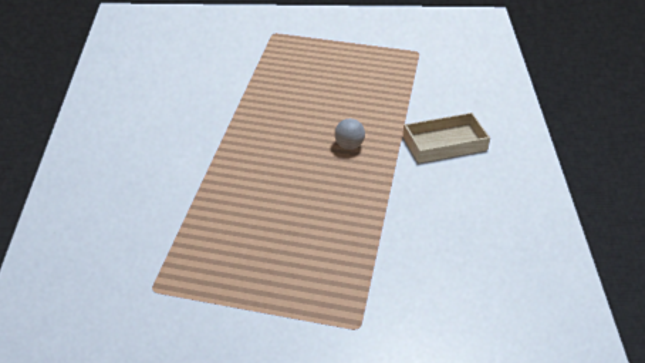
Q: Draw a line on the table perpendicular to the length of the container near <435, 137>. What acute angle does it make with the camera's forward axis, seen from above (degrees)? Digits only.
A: 17
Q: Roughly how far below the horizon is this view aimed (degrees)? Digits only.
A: 42
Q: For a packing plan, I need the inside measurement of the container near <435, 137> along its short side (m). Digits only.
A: 0.051
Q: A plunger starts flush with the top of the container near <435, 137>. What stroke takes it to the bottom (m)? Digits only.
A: 0.018
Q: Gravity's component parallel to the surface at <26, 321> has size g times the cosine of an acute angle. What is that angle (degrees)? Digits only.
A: 90
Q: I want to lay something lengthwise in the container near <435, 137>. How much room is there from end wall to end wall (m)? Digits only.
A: 0.092
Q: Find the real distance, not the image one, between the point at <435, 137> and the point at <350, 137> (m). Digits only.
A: 0.123
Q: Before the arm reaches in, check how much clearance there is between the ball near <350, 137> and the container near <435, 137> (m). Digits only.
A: 0.055
